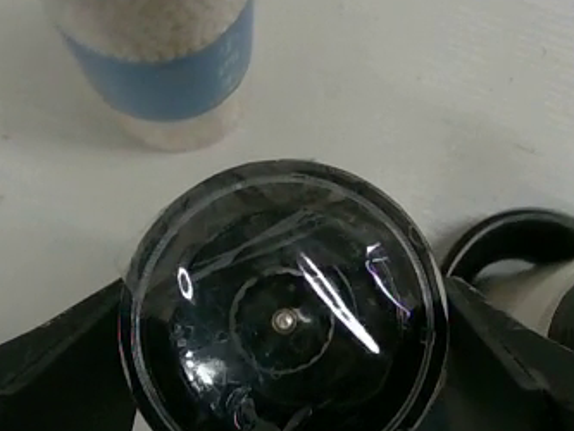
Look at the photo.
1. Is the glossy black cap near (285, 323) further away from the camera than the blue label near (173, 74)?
nope
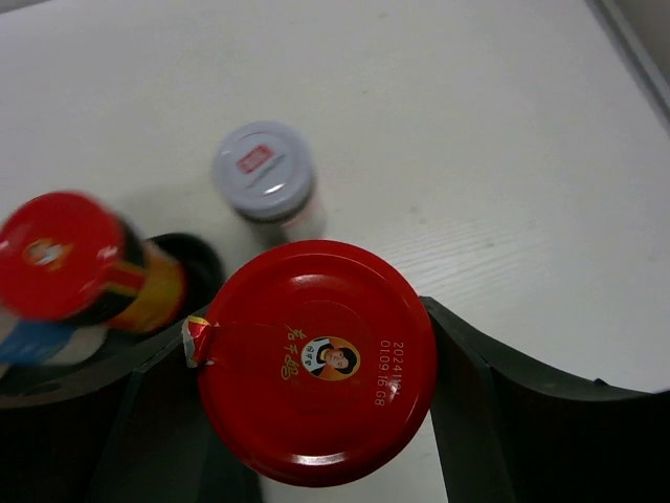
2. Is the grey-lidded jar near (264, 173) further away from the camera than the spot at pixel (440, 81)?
nope
